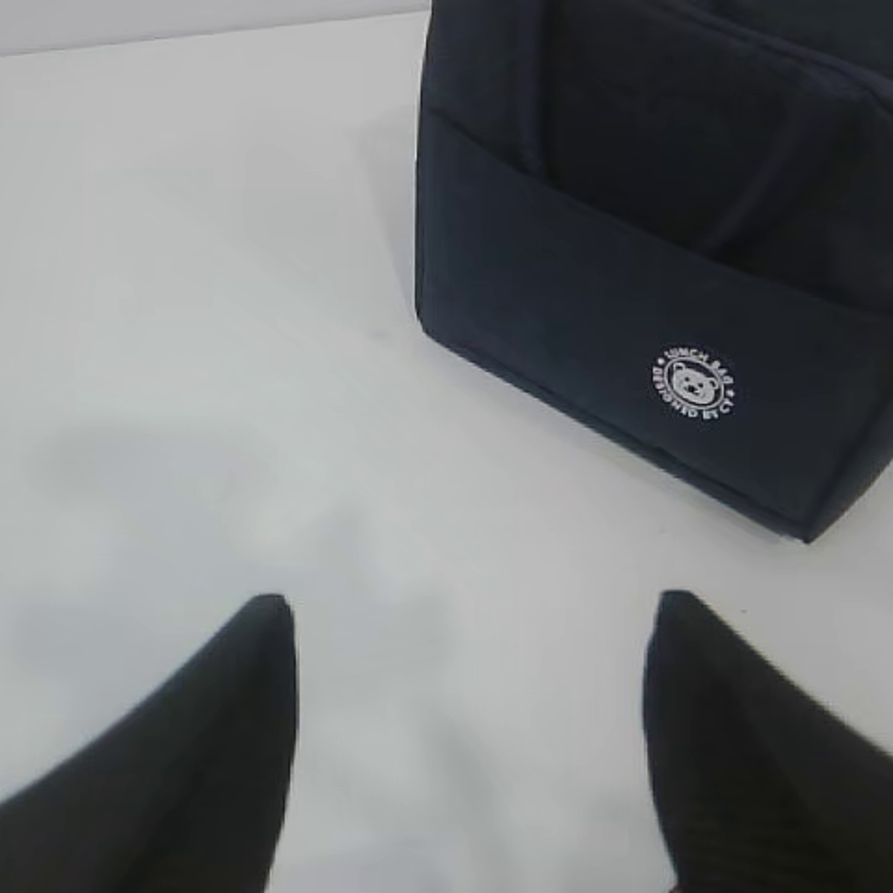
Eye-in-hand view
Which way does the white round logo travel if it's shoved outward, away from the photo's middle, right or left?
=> right
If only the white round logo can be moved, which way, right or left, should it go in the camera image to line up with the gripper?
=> left
